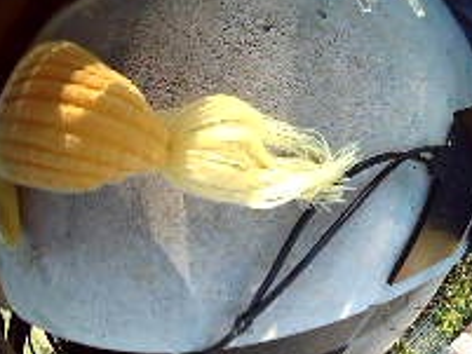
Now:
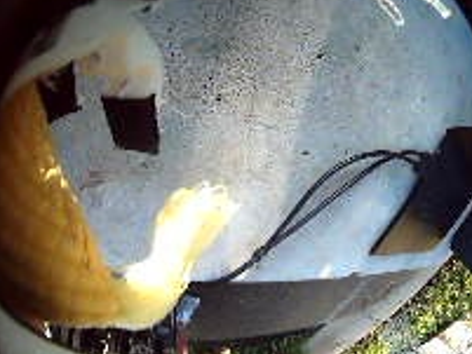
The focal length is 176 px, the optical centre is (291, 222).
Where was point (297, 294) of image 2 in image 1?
hidden
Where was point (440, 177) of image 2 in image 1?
[455, 171]
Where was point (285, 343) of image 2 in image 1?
out of view
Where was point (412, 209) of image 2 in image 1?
[430, 219]
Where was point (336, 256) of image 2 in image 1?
[349, 296]
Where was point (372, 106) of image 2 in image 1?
[362, 93]
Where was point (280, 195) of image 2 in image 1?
[254, 245]
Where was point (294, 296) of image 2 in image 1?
hidden
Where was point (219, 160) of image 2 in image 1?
[150, 212]
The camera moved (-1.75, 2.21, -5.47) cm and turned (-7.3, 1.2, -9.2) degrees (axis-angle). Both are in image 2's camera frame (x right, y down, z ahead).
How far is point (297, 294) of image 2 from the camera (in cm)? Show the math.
Same point in image 1: hidden, so can't triangulate
Depth by eye ≈ 132.4 cm
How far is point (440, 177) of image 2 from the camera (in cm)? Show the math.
Same point in image 1: (455, 171)
Lens distortion: too large to triangulate
Depth by eye ≈ 23.2 cm
